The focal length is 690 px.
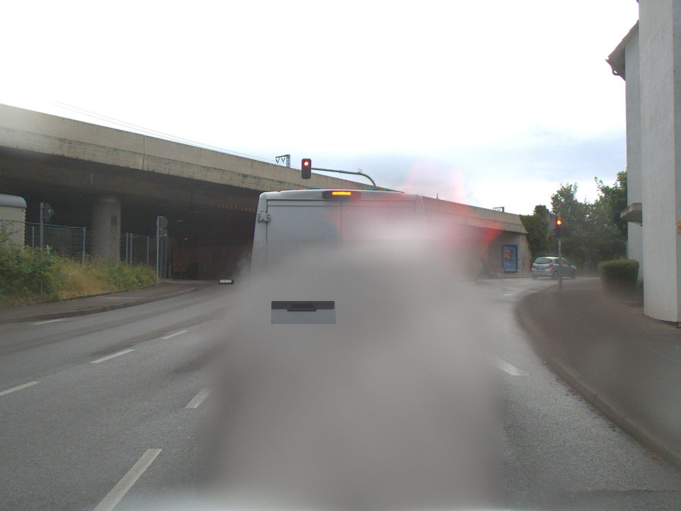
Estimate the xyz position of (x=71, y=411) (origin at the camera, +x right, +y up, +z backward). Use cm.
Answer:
(-270, -149, -696)

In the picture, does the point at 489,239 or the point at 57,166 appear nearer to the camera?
the point at 57,166

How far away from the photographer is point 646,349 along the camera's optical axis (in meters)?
10.2

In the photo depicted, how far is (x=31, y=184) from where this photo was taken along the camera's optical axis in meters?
35.3

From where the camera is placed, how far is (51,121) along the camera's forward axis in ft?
105

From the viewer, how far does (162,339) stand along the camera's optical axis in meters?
13.0

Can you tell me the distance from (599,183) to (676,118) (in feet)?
71.0

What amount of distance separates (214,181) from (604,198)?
21437 millimetres

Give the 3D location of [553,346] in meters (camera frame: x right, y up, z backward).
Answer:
(3.38, -1.38, -10.86)

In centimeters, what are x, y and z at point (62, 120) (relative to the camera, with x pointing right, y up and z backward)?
(-1305, 606, -3257)

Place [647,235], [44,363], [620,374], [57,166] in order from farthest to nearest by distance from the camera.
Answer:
[57,166] > [647,235] > [44,363] > [620,374]

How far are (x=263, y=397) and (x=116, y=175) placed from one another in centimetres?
3252

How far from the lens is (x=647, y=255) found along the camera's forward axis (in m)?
16.0

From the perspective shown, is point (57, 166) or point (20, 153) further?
point (57, 166)

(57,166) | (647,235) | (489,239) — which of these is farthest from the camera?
(489,239)

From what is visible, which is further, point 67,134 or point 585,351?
point 67,134

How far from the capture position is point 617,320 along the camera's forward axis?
14334 mm

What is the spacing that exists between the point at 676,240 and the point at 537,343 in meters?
4.01

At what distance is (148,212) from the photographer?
4830 centimetres

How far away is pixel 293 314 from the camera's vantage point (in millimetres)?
7686

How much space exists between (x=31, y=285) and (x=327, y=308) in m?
15.8

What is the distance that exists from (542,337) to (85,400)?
25.9 feet

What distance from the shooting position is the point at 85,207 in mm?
45927
